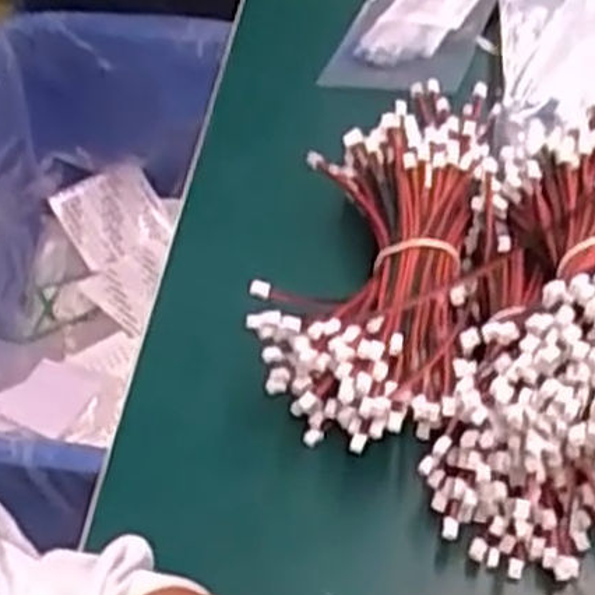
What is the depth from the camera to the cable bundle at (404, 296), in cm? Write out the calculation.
Opposite edges: (420, 86), (357, 453)
True size across the view ≈ 16.8 cm
Size in the image = √((420 - 357)² + (453 - 86)²) = 372 px
Focal length ≈ 1090 px
Depth = focal length · true size / size in the image = 1090 · 16.8 / 372 = 49.2 cm
